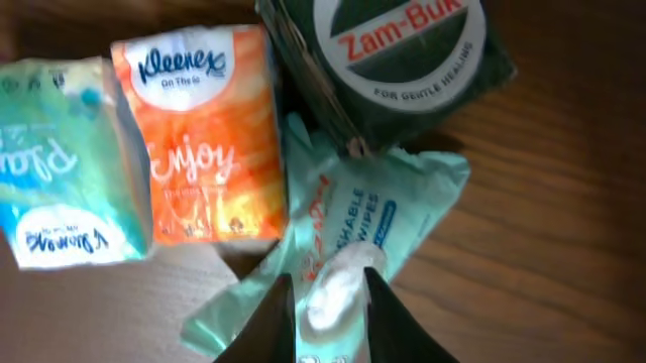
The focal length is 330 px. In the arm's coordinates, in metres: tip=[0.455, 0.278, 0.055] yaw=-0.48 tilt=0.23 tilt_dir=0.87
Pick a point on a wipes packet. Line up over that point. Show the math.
Wipes packet: pixel (398, 211)
Spot straight below the gripper: (316, 261)
Offset right in the picture ≈ 0.030 m
Offset up in the picture ≈ 0.018 m
Picture right, in the arm's axes = (cos(yaw), sin(yaw)) = (cos(-0.48), sin(-0.48)) = (0.887, -0.462)
Picture up, in the arm's axes = (-sin(yaw), cos(yaw)) = (0.462, 0.887)
Move = offset right × picture right + offset up × picture up = 0.030 × (0.887, -0.462) + 0.018 × (0.462, 0.887) = (0.035, 0.002) m
Goal = tip + move = (0.455, 0.278) + (0.035, 0.002) = (0.490, 0.280) m
Length of the move = √(0.035² + 0.002²) = 0.035 m
Lined up before the move (within 0.02 m)? 0.035 ≥ 0.02, so no
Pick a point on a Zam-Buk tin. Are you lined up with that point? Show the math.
Zam-Buk tin: pixel (405, 50)
Spot straight below the gripper: (316, 261)
Offset right in the picture ≈ 0.027 m
Offset up in the picture ≈ 0.072 m
Picture right, in the arm's axes = (cos(yaw), sin(yaw)) = (cos(-0.48), sin(-0.48)) = (0.887, -0.462)
Picture up, in the arm's axes = (-sin(yaw), cos(yaw)) = (0.462, 0.887)
Move = offset right × picture right + offset up × picture up = 0.027 × (0.887, -0.462) + 0.072 × (0.462, 0.887) = (0.057, 0.051) m
Goal = tip + move = (0.455, 0.278) + (0.057, 0.051) = (0.512, 0.329) m
Length of the move = √(0.057² + 0.051²) = 0.076 m
Lined up (within 0.02 m)? 0.076 ≥ 0.02, so no
